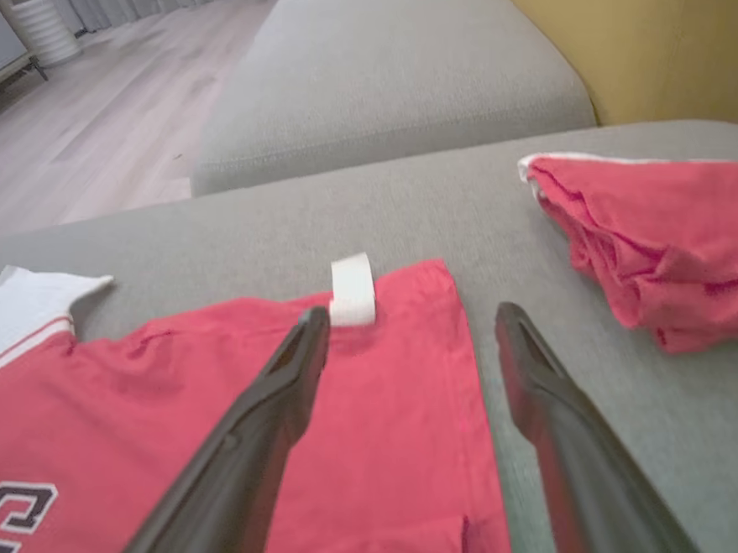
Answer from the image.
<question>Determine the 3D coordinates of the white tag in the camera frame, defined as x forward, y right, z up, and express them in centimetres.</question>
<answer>23.1, -3.1, -1.5</answer>
